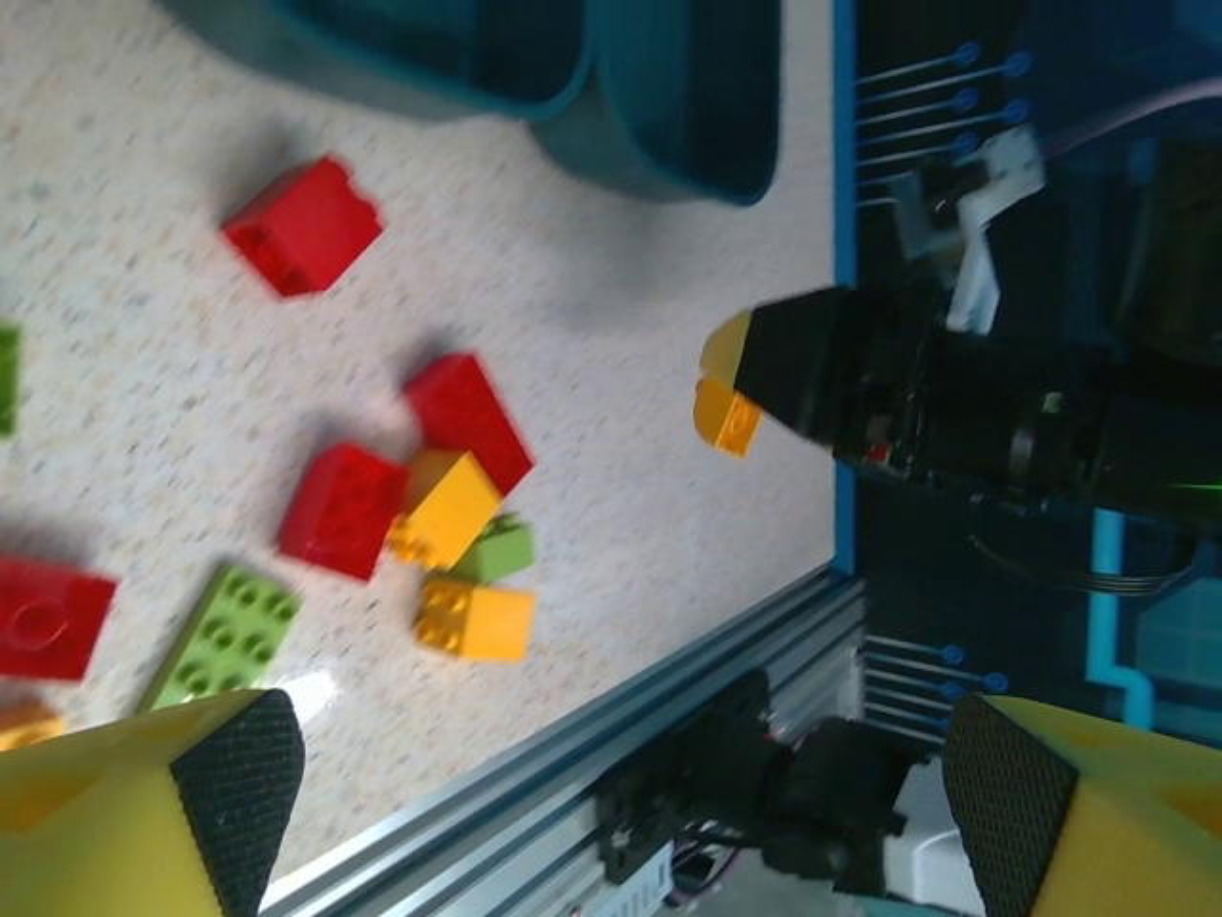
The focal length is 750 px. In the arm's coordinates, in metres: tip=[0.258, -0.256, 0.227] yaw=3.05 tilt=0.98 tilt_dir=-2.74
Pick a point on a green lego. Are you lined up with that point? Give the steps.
Green lego: at (239, 621)
Spot straight below the gripper: (64, 538)
Gap right in the picture ≈ 0.048 m
Gap up in the picture ≈ -0.036 m
Picture right, in the arm's axes = (cos(yaw), sin(yaw)) = (cos(3.05), sin(3.05)) = (-0.996, 0.091)
Picture up, in the arm's axes = (-sin(yaw), cos(yaw)) = (-0.091, -0.996)
Move = gap right · picture right + gap up · picture up = 0.048 · (-0.996, 0.091) + (-0.036) · (-0.091, -0.996) = (-0.045, 0.040) m
Target = tip + move = (0.258, -0.256) + (-0.045, 0.040) = (0.213, -0.216) m
Distance to move = √((-0.045)² + 0.040²) = 0.060 m
Lined up (within 0.02 m)? 0.060 ≥ 0.02, so no
